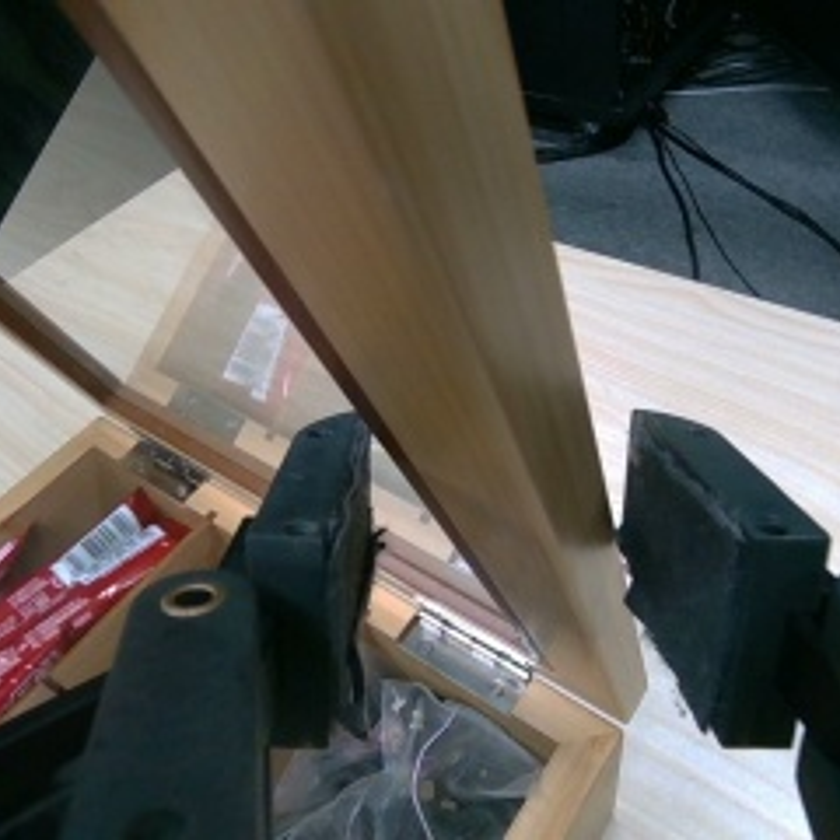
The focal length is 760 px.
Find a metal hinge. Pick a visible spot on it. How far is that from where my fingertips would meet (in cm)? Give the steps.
Where the fingertips would meet: at (492, 463), depth ≈ 11.2 cm
Metal hinge: at (446, 642), depth ≈ 21.9 cm
Forward = object depth - fingertip depth = 21.9 - 11.2 = 10.7 cm
Right of the fingertips ≈ -0.5 cm
Down from the fingertips ≈ 5.8 cm
Distance = √(forward² + right² + down²) = √(10.7² + (-0.5)² + 5.8²) = 12.2 cm
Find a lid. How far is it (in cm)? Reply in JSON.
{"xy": [379, 208], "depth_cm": 5.1}
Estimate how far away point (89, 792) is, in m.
0.05
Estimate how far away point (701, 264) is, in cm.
139.6
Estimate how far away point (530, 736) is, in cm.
20.2
